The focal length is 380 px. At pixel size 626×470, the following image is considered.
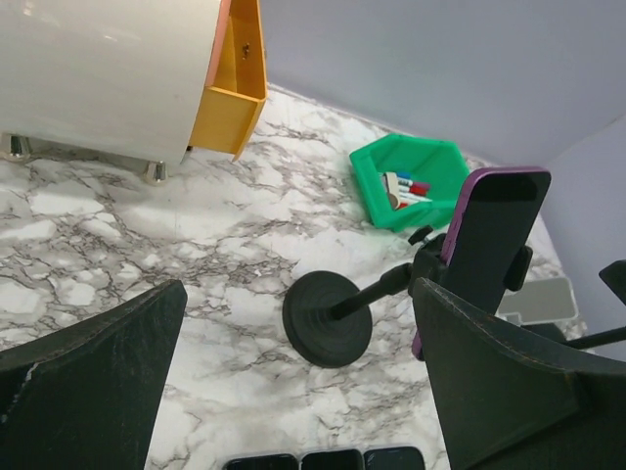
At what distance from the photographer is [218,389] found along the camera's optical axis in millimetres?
357

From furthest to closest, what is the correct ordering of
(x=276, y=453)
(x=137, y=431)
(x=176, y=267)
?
(x=176, y=267), (x=276, y=453), (x=137, y=431)

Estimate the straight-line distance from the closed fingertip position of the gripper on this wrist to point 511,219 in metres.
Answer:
0.164

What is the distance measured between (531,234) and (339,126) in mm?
451

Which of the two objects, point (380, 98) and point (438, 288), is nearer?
point (438, 288)

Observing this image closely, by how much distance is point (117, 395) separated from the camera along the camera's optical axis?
0.099 m

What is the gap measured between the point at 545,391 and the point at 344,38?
22.36 inches

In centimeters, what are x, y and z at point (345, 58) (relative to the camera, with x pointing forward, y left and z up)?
(57.0, -4.4, 27.1)

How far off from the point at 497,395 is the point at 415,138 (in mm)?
526

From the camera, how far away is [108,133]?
12.14 inches

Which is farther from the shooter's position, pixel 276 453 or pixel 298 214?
pixel 298 214

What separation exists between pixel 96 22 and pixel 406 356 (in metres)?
0.448

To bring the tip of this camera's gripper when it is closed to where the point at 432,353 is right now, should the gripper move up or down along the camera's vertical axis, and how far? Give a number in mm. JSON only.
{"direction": "down", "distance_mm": 19}

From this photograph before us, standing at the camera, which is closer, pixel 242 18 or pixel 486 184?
pixel 486 184

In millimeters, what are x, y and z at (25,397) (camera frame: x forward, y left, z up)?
(68, 52, -28)

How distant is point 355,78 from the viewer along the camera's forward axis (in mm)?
605

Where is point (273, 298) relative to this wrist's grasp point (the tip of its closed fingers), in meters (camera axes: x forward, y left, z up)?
(0.278, 0.041, -0.046)

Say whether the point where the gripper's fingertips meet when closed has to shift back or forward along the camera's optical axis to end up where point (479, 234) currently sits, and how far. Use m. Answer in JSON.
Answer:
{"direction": "forward", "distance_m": 0.086}

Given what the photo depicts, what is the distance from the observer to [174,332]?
0.456 ft

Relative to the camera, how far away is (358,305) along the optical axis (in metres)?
0.391

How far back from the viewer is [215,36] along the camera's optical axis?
25.8cm

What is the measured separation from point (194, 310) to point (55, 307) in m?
0.117

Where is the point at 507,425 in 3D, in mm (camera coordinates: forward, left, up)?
(78, -39, -38)

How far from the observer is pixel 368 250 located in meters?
0.528

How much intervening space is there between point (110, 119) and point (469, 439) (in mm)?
313

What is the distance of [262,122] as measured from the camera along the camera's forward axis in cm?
54.2

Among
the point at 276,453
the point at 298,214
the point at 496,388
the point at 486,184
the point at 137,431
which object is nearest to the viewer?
the point at 496,388
